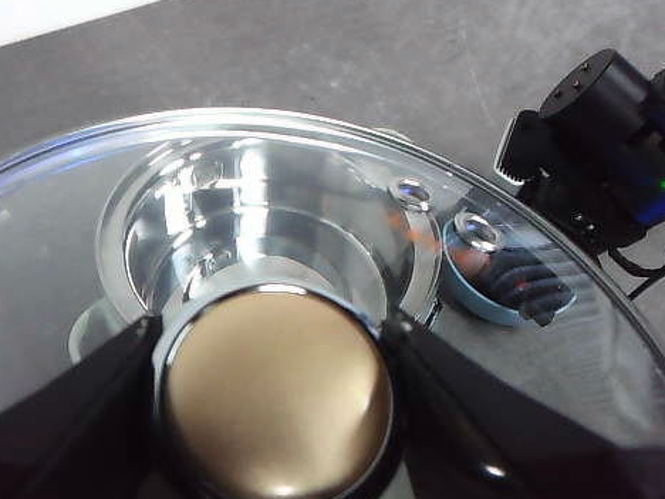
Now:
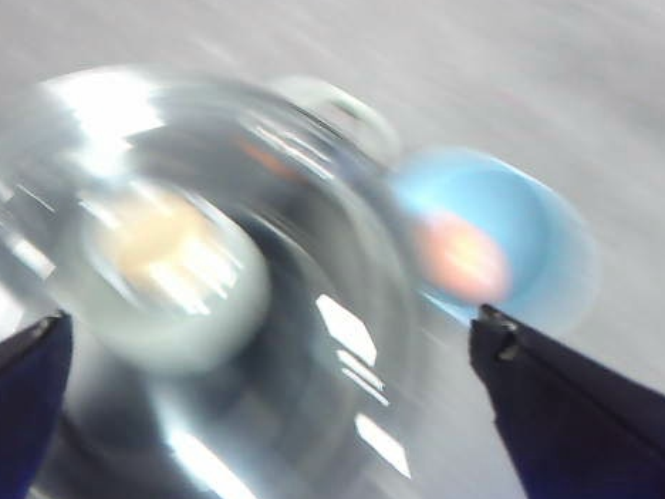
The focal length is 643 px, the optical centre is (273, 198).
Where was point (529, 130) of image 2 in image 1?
hidden
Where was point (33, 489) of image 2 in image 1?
on the gripper
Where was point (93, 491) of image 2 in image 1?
on the gripper
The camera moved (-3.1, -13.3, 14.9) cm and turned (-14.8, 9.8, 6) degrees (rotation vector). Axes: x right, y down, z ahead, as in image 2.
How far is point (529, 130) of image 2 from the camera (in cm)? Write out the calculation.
Same point in image 1: hidden, so can't triangulate
Depth ≈ 51.6 cm
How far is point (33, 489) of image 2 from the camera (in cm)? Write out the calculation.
Same point in image 1: it moves with the camera, so can't triangulate
Depth ≈ 7.7 cm
